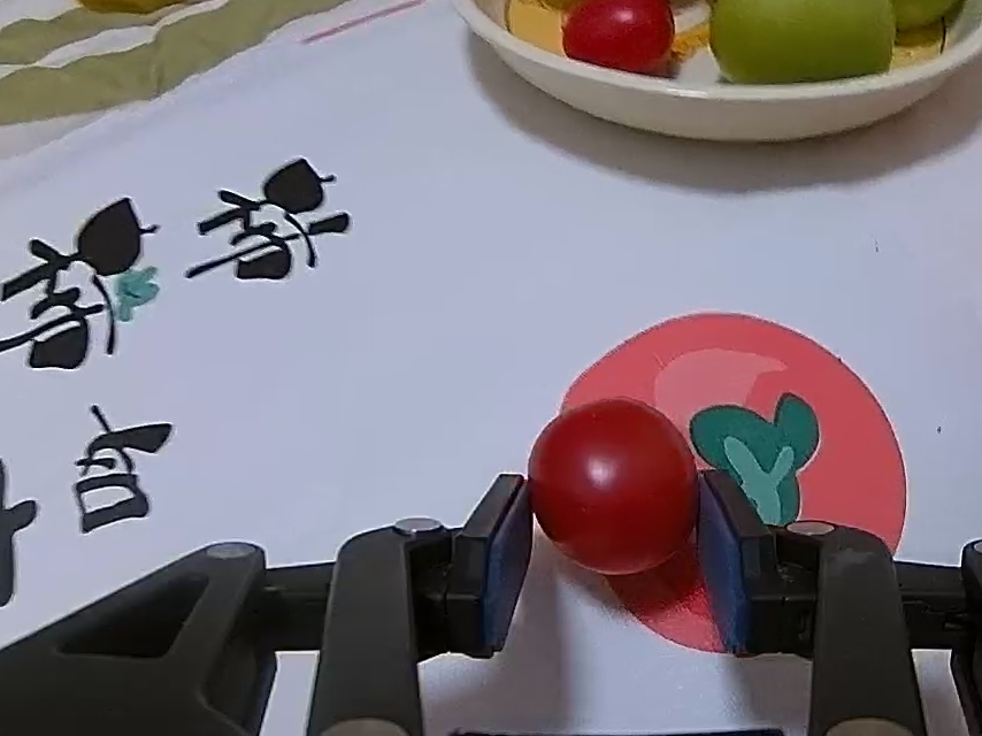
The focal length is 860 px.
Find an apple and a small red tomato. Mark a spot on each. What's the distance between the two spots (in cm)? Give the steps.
Apple: pixel (803, 13), depth ≈ 22.8 cm
Small red tomato: pixel (612, 475), depth ≈ 14.4 cm
Gap across the image ≈ 12.3 cm
Depth gap = 22.8 - 14.4 = 8.4 cm
Distance = √(gap across the image² + depth gap²) = √(12.3² + 8.4²) = 14.9 cm
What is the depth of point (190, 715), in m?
0.060
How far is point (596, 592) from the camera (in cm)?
17.3
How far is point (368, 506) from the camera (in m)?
0.188
